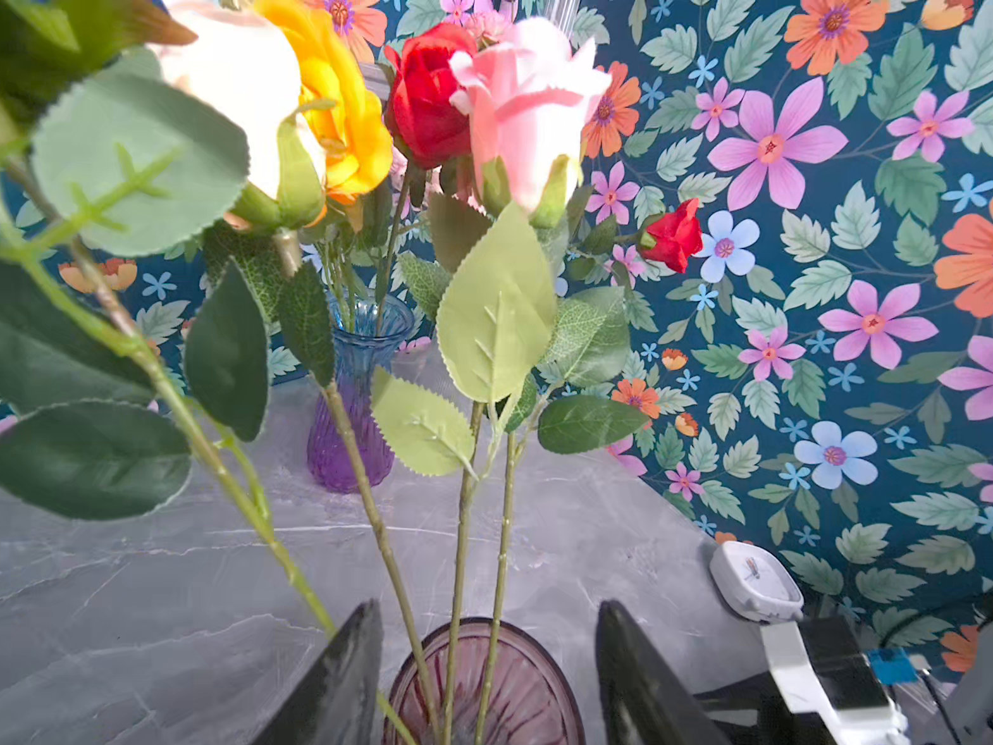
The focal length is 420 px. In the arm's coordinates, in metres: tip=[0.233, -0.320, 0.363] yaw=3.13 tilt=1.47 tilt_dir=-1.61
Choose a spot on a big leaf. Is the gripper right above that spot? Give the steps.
Big leaf: pixel (97, 460)
Spot straight below the gripper: below the picture
Gap right in the picture ~ -0.099 m
Gap up in the picture ~ 0.028 m
Picture right, in the arm's axes = (cos(yaw), sin(yaw)) = (cos(3.13), sin(3.13)) = (-1.000, 0.012)
Picture up, in the arm's axes = (-sin(yaw), cos(yaw)) = (-0.012, -1.000)
Move = gap right * picture right + gap up * picture up = -0.099 * (-1.000, 0.012) + 0.028 * (-0.012, -1.000) = (0.099, -0.029) m
New position = tip + move = (0.233, -0.320) + (0.099, -0.029) = (0.332, -0.349) m
Length of the move = sqrt(0.099**2 + (-0.029)**2) = 0.103 m
Lined up (within 0.02 m)? 0.103 >= 0.02, so no
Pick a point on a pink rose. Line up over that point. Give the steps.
Pink rose: pixel (536, 88)
Spot straight below the gripper: below the picture
Gap right in the picture ~ -0.009 m
Gap up in the picture ~ 0.119 m
Picture right, in the arm's axes = (cos(yaw), sin(yaw)) = (cos(3.13), sin(3.13)) = (-1.000, 0.012)
Picture up, in the arm's axes = (-sin(yaw), cos(yaw)) = (-0.012, -1.000)
Move = gap right * picture right + gap up * picture up = -0.009 * (-1.000, 0.012) + 0.119 * (-0.012, -1.000) = (0.008, -0.119) m
New position = tip + move = (0.233, -0.320) + (0.008, -0.119) = (0.241, -0.439) m
Length of the move = sqrt(0.008**2 + (-0.119)**2) = 0.119 m
Lined up to begin with (within 0.02 m)? 0.119 >= 0.02, so no
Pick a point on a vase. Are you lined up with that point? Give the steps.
Vase: pixel (367, 349)
Spot straight below the gripper: below the picture
Gap right in the picture ~ -0.089 m
Gap up in the picture ~ 0.314 m
Picture right, in the arm's axes = (cos(yaw), sin(yaw)) = (cos(3.13), sin(3.13)) = (-1.000, 0.012)
Picture up, in the arm's axes = (-sin(yaw), cos(yaw)) = (-0.012, -1.000)
Move = gap right * picture right + gap up * picture up = -0.089 * (-1.000, 0.012) + 0.314 * (-0.012, -1.000) = (0.085, -0.315) m
New position = tip + move = (0.233, -0.320) + (0.085, -0.315) = (0.318, -0.635) m
Length of the move = sqrt(0.085**2 + (-0.315)**2) = 0.326 m
Lined up (within 0.02 m)? 0.326 >= 0.02, so no
